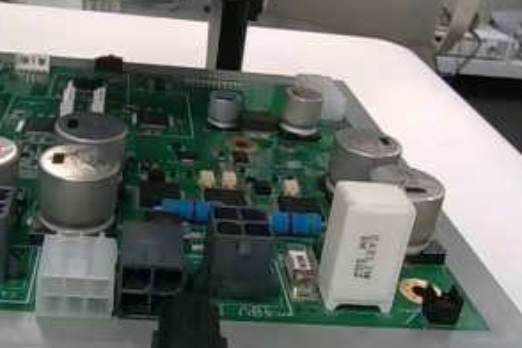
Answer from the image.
Suppose the black connector leans over sideways onto the white block at [364, 238]. Which side of the black connector should be propped, right or left, camera's view? -> Right
After a horizontal flip of the picture, would the white block at [364, 238] sit further to the right or left than the black connector? -> Left
